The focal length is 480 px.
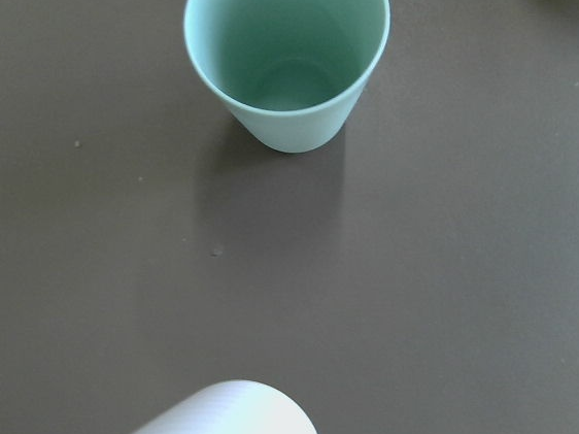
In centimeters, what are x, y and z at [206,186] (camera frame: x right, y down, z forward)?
(-4.5, -1.7, 25.7)

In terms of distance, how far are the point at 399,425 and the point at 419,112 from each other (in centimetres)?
16.1

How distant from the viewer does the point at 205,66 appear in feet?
0.625

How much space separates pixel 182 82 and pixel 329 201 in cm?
10.6

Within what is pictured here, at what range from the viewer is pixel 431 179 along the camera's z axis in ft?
0.824

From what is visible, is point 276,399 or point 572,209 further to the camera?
point 572,209

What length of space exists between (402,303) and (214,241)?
0.335ft

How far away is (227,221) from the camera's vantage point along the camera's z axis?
0.254 metres

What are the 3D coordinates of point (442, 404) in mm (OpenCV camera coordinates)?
(75, 92, 234)

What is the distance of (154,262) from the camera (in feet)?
0.827

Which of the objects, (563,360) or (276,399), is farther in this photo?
(563,360)

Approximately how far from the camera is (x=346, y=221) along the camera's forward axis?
25.0 centimetres

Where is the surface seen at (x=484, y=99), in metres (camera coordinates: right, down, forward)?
(0.104, -0.063, 0.256)

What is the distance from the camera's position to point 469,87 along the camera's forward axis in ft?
0.846

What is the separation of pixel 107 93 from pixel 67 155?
4.1cm

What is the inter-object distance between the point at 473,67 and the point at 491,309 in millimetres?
128

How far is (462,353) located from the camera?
0.237m

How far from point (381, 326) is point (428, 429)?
0.176ft

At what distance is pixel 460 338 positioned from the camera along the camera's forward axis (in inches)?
9.38

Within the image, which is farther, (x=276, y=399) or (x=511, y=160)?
(x=511, y=160)

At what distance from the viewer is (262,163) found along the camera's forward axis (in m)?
0.257
